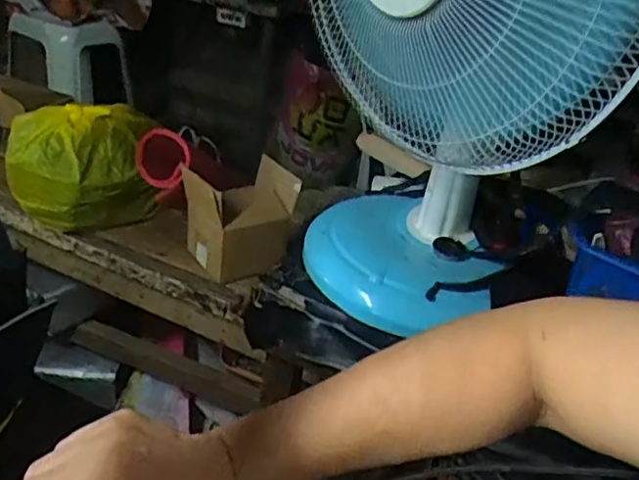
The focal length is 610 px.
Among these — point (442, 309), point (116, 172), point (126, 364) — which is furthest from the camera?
point (126, 364)

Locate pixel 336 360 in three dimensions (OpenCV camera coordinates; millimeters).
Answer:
(19, 137, 695)

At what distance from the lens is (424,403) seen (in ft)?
1.183

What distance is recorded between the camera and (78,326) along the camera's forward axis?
1253 mm

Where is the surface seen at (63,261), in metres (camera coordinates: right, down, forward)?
(-0.473, 0.039, 1.144)

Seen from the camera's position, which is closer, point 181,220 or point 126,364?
point 181,220

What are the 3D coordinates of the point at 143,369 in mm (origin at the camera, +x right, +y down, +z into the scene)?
(-360, 265, 1261)

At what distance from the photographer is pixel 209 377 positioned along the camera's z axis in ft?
3.883

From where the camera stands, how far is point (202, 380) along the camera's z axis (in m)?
1.180

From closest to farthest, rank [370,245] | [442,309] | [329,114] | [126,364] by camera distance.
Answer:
[442,309] → [370,245] → [126,364] → [329,114]

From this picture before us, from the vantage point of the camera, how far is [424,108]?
57.6cm

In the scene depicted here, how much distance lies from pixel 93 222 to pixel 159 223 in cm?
12.6

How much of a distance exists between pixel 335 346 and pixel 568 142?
0.338 meters

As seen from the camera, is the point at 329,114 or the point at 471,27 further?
the point at 329,114

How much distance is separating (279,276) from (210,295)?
0.305 metres

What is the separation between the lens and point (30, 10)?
191.5cm

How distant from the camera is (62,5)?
1.823 meters

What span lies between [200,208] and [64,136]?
0.842 feet

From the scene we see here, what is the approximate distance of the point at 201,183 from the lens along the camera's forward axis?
0.971 m

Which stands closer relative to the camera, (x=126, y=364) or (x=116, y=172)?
(x=116, y=172)

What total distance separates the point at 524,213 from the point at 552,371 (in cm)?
52.6

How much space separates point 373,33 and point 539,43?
0.585 feet

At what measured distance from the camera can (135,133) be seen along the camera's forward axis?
1145 millimetres
